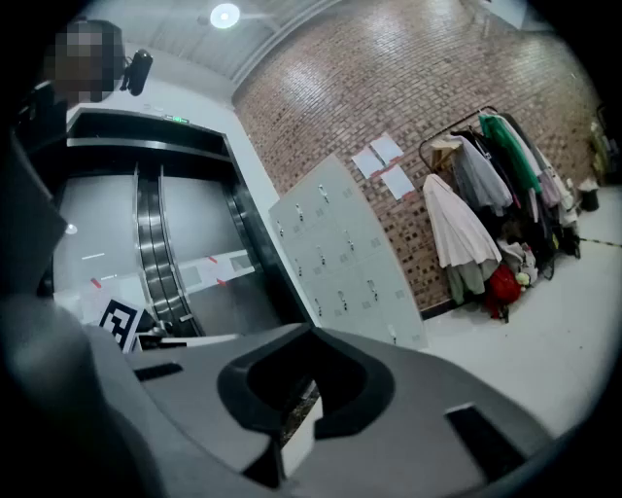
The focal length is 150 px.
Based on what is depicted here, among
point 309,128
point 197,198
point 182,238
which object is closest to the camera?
point 182,238

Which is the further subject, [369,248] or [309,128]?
[309,128]

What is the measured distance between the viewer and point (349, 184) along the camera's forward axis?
1088 millimetres

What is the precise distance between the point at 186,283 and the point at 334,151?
75.41 inches

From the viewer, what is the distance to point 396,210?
1.295m

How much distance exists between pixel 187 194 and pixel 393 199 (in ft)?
6.676

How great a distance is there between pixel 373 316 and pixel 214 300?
4.285 feet

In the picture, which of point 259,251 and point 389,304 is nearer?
point 389,304

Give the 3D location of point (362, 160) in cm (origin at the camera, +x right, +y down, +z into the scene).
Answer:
(54.5, -90.6, 136.2)

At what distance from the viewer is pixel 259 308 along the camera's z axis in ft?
4.011

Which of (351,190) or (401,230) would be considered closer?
(351,190)

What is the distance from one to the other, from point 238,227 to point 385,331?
5.700 ft

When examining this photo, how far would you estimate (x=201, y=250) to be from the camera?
3.529 ft

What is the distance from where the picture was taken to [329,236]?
4.061 feet

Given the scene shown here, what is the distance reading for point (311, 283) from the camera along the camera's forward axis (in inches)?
55.18

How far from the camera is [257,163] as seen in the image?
1981 millimetres

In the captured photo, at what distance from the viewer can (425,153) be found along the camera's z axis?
962 mm

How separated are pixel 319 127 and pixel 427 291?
2231mm

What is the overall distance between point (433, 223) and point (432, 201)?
0.552 feet

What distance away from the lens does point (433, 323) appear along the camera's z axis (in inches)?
44.20

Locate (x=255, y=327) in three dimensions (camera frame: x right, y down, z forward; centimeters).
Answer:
(-46.9, 68.1, 110.4)

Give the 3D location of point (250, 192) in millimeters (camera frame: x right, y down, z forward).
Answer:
(-689, -619, 1547)

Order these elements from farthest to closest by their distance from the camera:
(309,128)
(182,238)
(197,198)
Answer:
1. (309,128)
2. (197,198)
3. (182,238)
